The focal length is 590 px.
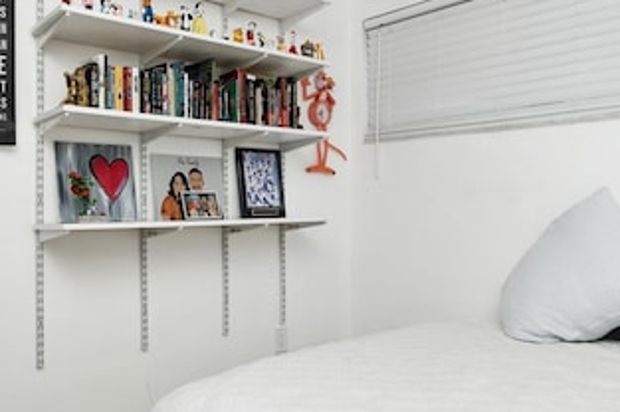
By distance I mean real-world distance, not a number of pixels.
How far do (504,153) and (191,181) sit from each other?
1.26 m

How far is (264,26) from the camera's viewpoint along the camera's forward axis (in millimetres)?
2667

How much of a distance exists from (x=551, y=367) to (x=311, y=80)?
1698 millimetres

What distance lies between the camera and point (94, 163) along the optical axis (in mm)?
2063

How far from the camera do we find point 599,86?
217 centimetres

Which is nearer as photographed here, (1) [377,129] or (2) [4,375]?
(2) [4,375]

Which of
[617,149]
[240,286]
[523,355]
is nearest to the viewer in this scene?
[523,355]

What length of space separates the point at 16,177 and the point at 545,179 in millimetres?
1903

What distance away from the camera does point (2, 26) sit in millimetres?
1851

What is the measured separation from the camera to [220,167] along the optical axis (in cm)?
248

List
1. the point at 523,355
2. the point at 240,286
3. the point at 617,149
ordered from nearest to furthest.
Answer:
the point at 523,355
the point at 617,149
the point at 240,286

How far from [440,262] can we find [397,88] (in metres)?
0.83

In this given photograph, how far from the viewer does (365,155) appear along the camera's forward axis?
9.64 ft

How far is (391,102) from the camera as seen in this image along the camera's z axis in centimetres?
282

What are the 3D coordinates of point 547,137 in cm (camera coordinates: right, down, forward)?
(89, -26, 230)

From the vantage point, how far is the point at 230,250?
8.32 ft

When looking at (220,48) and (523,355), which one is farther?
(220,48)

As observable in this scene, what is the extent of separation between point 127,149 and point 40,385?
2.91 ft

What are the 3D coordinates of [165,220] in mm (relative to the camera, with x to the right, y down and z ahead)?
(-555, 56, 2204)

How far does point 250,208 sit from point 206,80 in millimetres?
586

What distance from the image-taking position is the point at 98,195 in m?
2.06

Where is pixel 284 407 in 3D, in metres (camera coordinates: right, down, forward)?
(-0.06, 0.42, 1.25)

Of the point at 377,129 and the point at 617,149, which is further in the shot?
the point at 377,129
